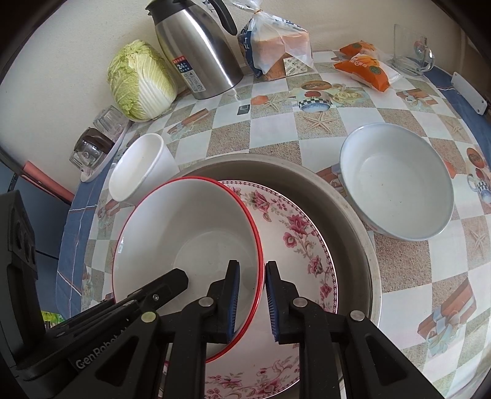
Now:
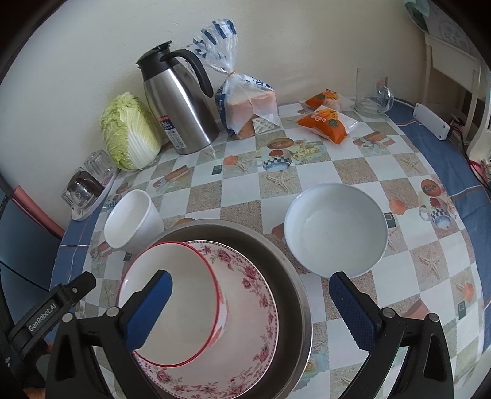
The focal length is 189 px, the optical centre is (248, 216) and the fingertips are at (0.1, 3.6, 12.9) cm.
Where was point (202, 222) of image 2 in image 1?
[231, 158]
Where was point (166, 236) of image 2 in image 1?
[184, 175]
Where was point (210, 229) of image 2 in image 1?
[242, 166]
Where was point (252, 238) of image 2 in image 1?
[299, 176]
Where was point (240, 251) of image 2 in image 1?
[284, 193]
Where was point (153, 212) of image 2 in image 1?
[166, 156]
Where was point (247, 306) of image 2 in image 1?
[292, 273]
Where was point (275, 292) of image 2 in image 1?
[332, 251]
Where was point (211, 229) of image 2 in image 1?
[243, 167]
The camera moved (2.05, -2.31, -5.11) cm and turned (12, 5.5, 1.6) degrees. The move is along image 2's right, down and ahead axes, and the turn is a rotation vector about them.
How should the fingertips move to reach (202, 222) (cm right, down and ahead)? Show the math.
Match in image 1: (231, 158)
Lens distortion: too large to triangulate
Depth by eye ≈ 21.3 cm
Right of the camera ≈ -5.4 cm
Down from the camera ≈ 0.8 cm
Offset = (right, down, depth) - fingertips = (-5.4, 0.8, 21.3) - (0.1, 3.6, 12.9) = (-5.5, -2.8, 8.4) cm
Between the fingers? no
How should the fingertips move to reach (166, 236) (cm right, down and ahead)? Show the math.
Match in image 1: (184, 175)
Lens distortion: too large to triangulate
Depth by eye ≈ 21.8 cm
Right of the camera ≈ -10.3 cm
Down from the camera ≈ 2.5 cm
Offset = (right, down, depth) - fingertips = (-10.3, 2.5, 21.8) - (0.1, 3.6, 12.9) = (-10.4, -1.1, 8.9) cm
Between the fingers? no
